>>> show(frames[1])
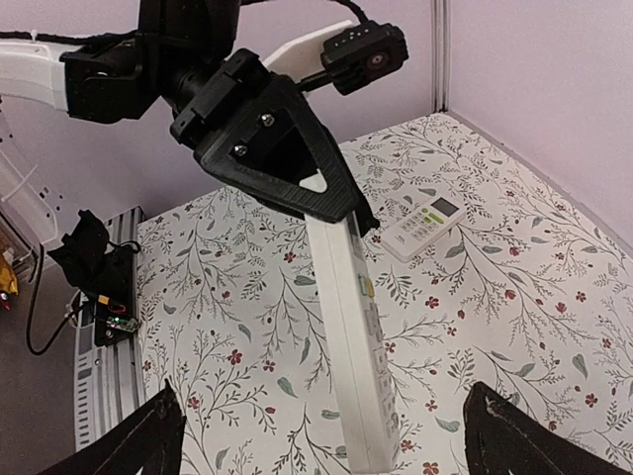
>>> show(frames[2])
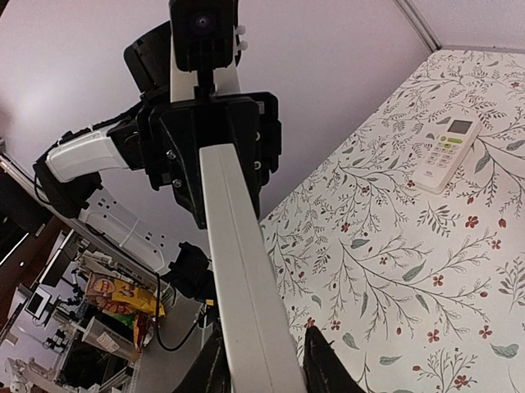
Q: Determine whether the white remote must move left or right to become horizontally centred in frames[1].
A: left
